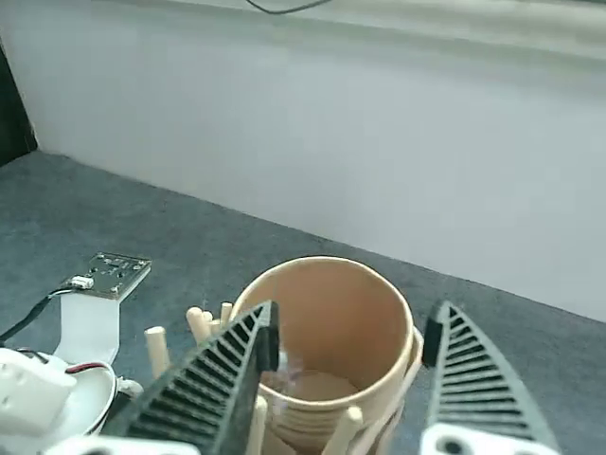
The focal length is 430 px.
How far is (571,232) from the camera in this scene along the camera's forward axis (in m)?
0.40

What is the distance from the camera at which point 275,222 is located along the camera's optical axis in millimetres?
566

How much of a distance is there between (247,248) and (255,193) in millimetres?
78

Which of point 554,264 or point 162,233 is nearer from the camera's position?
point 554,264

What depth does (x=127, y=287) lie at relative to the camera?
45.3cm

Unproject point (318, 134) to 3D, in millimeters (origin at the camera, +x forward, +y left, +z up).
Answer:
(466, -6, 103)

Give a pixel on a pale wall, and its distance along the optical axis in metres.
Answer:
(379, 142), 0.440 metres

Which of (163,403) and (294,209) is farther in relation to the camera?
(294,209)

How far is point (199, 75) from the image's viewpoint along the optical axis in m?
0.49

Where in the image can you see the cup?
(327, 374)

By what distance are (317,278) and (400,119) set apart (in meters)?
0.25

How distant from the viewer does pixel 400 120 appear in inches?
16.44

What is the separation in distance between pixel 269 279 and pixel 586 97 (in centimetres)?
29.9

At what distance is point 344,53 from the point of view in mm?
406

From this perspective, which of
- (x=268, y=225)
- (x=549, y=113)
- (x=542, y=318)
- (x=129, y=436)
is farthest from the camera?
(x=268, y=225)

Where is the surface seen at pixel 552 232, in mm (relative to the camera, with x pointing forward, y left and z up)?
(412, -230, -4)

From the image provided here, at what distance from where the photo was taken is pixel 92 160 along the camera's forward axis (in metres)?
0.67

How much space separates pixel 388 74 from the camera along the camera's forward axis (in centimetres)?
39.7

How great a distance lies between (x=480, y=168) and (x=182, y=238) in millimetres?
353
